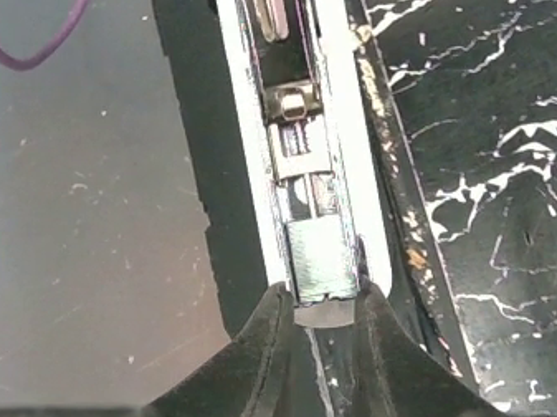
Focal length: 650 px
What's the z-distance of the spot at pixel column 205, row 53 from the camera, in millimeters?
435 mm.
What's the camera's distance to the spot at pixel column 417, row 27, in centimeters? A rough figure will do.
38 cm.
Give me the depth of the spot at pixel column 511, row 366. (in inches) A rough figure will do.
13 in.
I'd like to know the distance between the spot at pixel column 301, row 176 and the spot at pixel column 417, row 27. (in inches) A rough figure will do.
11 in.
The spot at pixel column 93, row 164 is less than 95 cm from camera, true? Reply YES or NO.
YES.
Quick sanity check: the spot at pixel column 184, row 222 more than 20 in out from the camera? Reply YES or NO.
NO.
